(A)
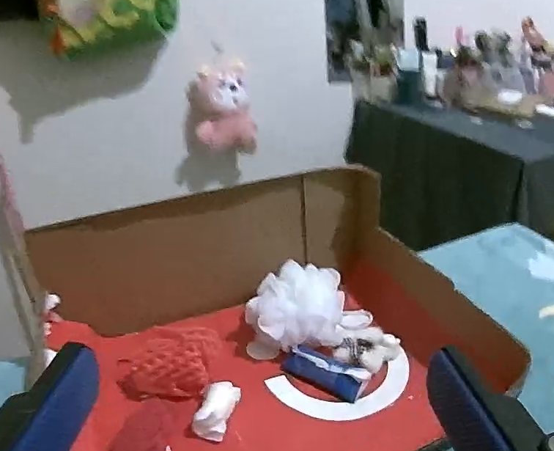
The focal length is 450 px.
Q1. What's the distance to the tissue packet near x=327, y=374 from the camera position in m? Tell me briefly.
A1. Looks like 0.37 m.

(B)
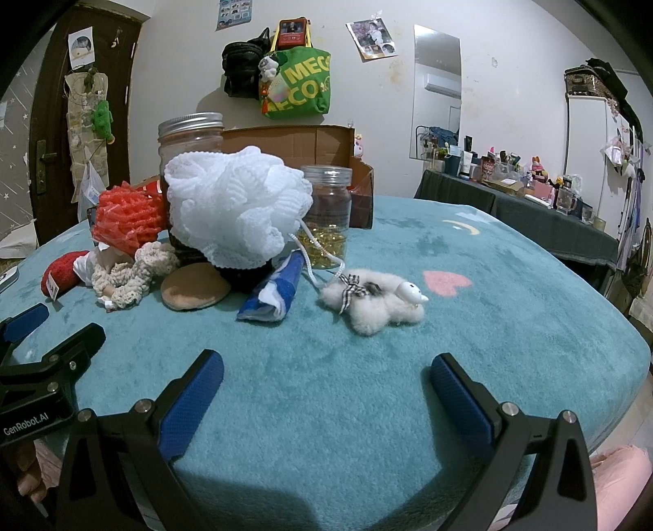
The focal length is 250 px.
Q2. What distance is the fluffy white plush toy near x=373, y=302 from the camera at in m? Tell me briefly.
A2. 0.14 m.

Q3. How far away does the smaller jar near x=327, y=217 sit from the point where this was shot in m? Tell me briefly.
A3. 0.18 m or so.

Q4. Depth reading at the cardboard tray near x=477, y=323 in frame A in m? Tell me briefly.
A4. Around 0.35 m.

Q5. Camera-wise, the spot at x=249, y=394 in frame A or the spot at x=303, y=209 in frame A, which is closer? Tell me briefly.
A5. the spot at x=249, y=394 in frame A

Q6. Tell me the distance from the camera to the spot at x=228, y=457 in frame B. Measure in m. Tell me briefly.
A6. Estimated at 0.07 m.

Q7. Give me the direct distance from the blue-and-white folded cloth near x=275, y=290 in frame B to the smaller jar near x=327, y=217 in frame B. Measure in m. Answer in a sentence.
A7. It's about 0.08 m.

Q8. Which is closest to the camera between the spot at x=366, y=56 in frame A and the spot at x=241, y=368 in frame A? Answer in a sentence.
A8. The spot at x=241, y=368 in frame A is nearer.

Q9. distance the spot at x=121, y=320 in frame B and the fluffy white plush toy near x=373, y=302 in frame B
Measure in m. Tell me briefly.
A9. About 0.16 m apart.

